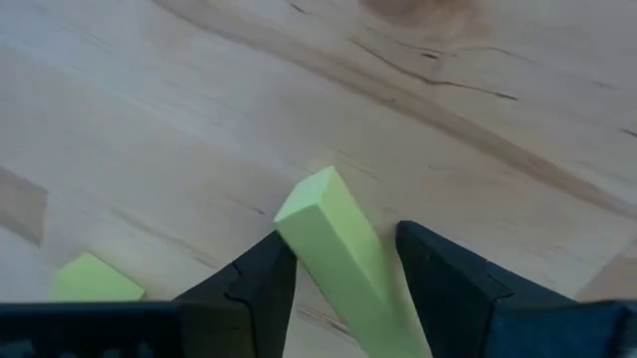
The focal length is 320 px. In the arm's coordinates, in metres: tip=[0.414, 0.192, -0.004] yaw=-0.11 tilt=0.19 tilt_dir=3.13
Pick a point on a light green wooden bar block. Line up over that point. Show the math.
Light green wooden bar block: pixel (342, 253)
Spot straight below the gripper: (356, 234)
Offset right in the image ≈ -0.002 m
Offset up in the image ≈ 0.007 m (measured in the arm's xy plane; from this camera angle, the point appears below the landing spot)
Image right, in the arm's axes = (cos(yaw), sin(yaw)) = (cos(-0.11), sin(-0.11)) = (0.994, -0.110)
Image up, in the arm's axes = (-sin(yaw), cos(yaw)) = (0.110, 0.994)
Move = offset right × image right + offset up × image up = -0.002 × (0.994, -0.110) + 0.007 × (0.110, 0.994) = (-0.001, 0.007) m
Goal = tip + move = (0.414, 0.192) + (-0.001, 0.007) = (0.413, 0.199) m
Distance to move = √((-0.001)² + 0.007²) = 0.007 m
Lined up before moving (within 0.02 m)? 0.007 < 0.02, so yes
